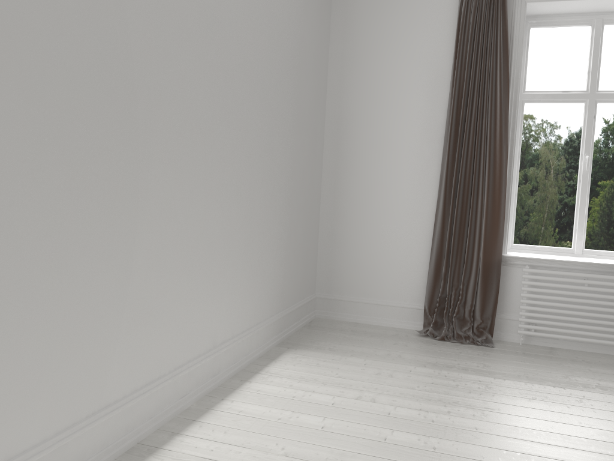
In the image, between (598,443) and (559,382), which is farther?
(559,382)

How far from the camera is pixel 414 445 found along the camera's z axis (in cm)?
230

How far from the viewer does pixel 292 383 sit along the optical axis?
2964 millimetres

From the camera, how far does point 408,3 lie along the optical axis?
4.30m

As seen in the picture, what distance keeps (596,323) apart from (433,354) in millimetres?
1331

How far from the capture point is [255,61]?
10.1 feet

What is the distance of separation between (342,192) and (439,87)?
1.15 meters

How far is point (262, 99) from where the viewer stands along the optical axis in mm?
3217

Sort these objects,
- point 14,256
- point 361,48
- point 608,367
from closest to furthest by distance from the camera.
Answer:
point 14,256 < point 608,367 < point 361,48

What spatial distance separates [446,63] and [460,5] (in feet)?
1.41

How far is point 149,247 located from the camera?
220 centimetres

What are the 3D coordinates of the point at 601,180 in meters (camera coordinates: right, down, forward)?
(2.36, -0.40, 4.25)

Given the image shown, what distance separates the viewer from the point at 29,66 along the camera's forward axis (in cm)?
155

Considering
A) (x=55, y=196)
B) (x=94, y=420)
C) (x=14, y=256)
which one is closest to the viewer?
(x=14, y=256)

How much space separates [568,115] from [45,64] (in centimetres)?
399

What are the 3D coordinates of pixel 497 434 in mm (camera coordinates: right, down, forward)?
(877, 940, 2449)

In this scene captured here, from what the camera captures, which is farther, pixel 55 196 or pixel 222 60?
pixel 222 60

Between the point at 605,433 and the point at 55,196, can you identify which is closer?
the point at 55,196

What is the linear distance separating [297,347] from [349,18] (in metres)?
2.72

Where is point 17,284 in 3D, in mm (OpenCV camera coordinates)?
(-856, 160, 1570)

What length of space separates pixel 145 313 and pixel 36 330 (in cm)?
58

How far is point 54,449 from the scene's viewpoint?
1.75 metres

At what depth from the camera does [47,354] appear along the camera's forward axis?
5.59ft
